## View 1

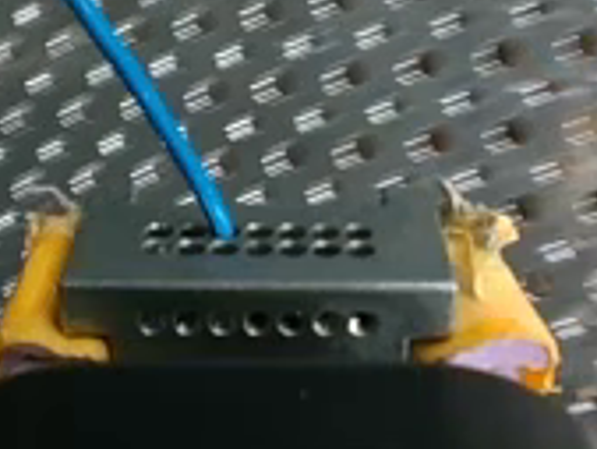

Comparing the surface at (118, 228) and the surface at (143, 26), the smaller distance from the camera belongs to the surface at (118, 228).
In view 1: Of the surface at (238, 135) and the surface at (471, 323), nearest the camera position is the surface at (471, 323).
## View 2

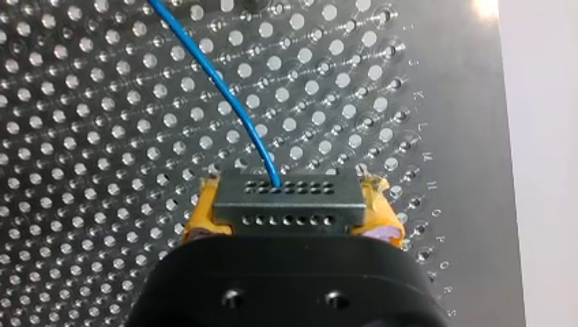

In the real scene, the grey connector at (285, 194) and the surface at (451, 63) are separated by 6.9 inches, point to point.
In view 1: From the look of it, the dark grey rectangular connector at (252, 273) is 4.5 inches from the camera.
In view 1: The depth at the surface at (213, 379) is 3.3 inches.
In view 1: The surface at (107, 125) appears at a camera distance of 11.9 inches.
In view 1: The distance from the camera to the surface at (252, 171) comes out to 11.5 inches.
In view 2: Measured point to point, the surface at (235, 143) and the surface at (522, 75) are 7.3 inches apart.
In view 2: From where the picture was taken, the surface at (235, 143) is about 11.0 inches away.
